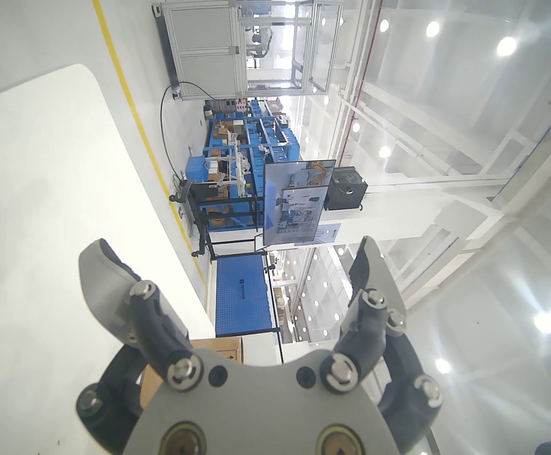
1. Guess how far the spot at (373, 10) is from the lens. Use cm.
365.3cm
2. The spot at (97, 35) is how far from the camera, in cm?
112.4cm
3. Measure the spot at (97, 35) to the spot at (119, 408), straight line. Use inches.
75.2in
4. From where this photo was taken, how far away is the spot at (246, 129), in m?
4.384m
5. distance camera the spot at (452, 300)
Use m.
4.033m
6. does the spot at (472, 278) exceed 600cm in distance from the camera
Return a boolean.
false
